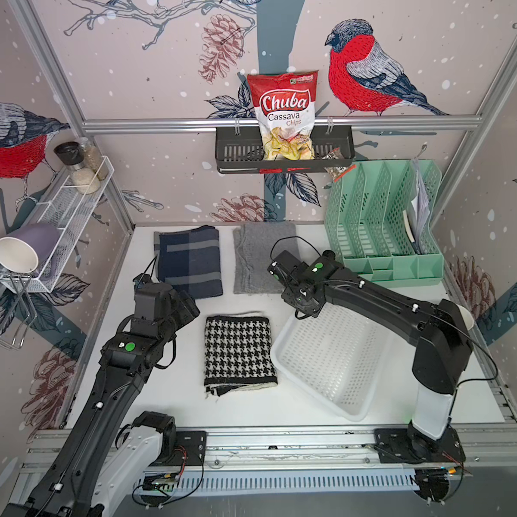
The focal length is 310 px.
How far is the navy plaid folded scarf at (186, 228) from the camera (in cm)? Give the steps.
Endpoints: (155, 231), (216, 226)
Actual size ≈ 22.9 cm
Size in pixels = sqrt((216 - 155)^2 + (231 - 226)^2) = 61 px
Distance from the camera = focal length * actual size / size in pixels = 310 * 22.9 / 61 = 116.4 cm
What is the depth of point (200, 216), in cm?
125.6
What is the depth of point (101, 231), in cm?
112.9
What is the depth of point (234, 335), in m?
0.889
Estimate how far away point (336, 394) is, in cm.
82.4
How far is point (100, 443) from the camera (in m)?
0.433
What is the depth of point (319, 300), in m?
0.606
